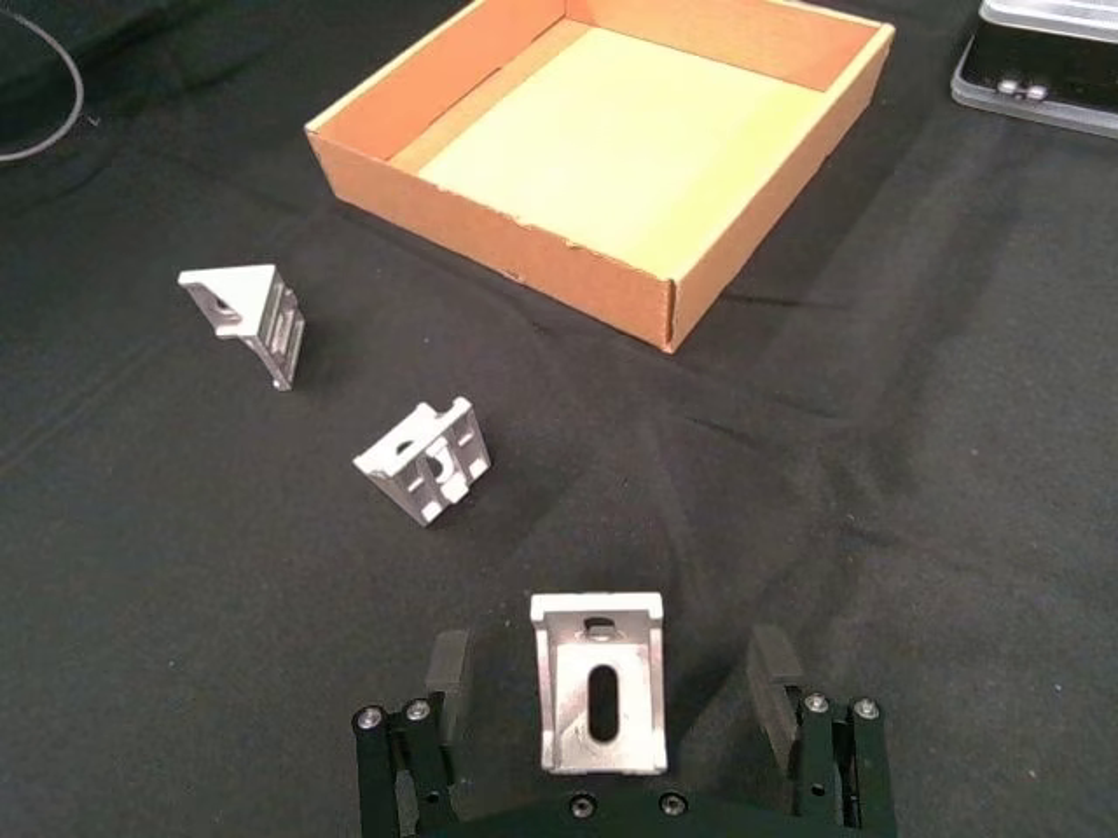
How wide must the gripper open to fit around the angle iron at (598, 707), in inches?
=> 1.3 inches
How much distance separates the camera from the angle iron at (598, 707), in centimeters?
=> 19.6 centimeters
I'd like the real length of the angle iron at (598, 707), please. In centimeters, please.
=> 5.1 centimeters
